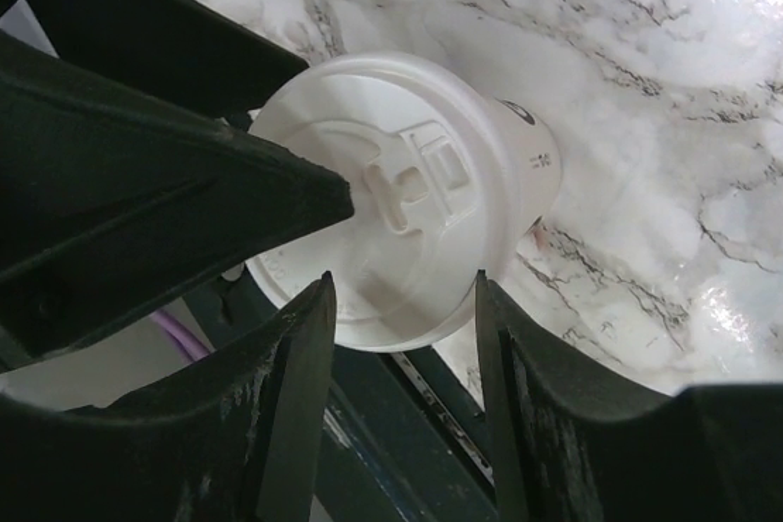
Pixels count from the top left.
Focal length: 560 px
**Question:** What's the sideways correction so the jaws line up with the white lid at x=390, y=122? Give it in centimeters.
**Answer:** 0.3 cm to the left

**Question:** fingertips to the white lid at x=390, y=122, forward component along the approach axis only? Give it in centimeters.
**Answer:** 3.1 cm

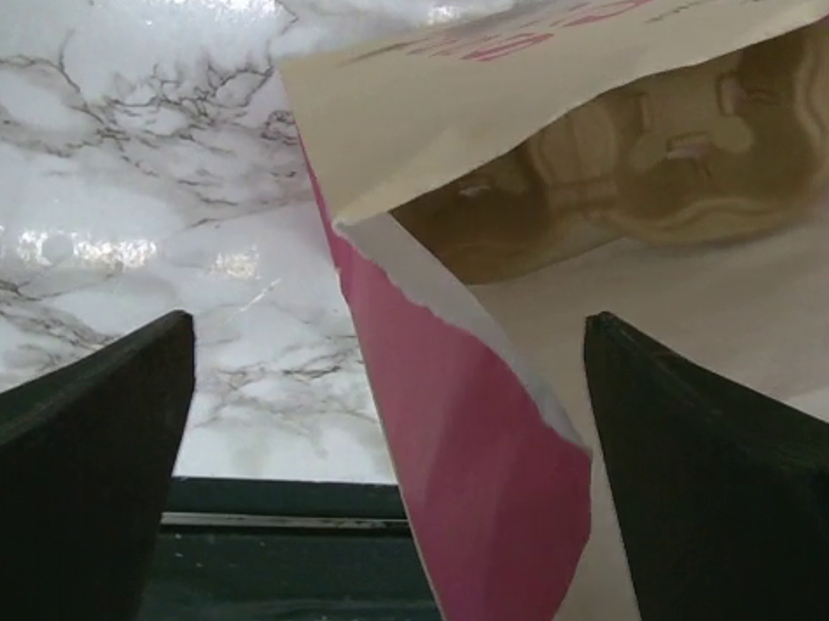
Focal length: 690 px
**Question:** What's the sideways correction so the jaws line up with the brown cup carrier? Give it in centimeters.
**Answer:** 14.1 cm to the right

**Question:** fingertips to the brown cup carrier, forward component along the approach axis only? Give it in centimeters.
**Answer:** 15.4 cm

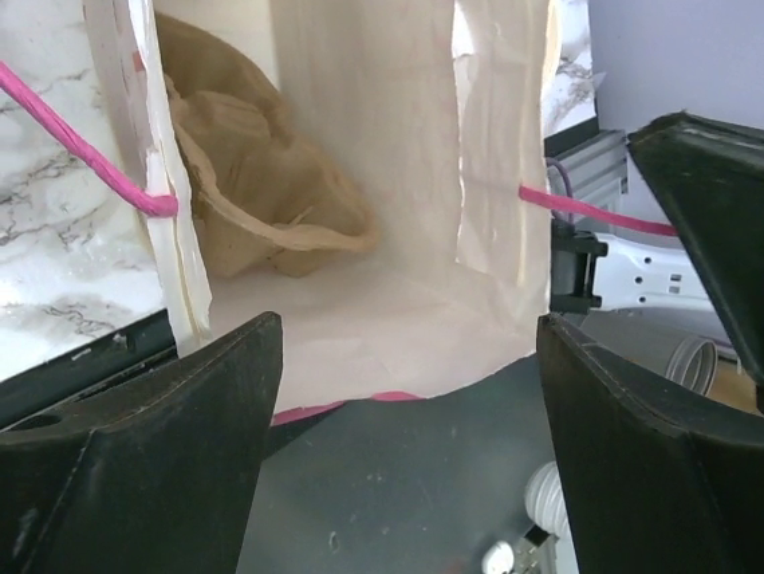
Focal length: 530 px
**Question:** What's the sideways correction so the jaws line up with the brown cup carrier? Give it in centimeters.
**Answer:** 8.9 cm to the left

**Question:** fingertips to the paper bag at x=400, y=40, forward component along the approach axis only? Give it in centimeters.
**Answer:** 17.3 cm

